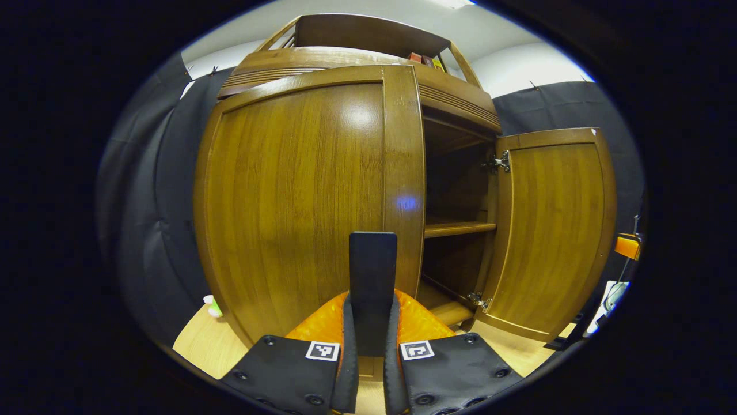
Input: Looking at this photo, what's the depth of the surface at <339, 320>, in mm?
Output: About 87mm.
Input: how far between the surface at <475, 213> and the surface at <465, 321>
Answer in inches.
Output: About 14.7in.
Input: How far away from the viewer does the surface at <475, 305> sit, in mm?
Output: About 376mm.
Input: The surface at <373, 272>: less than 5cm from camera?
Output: No.
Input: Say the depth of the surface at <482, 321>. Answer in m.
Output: About 0.336m.
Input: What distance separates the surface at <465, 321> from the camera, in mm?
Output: About 399mm.
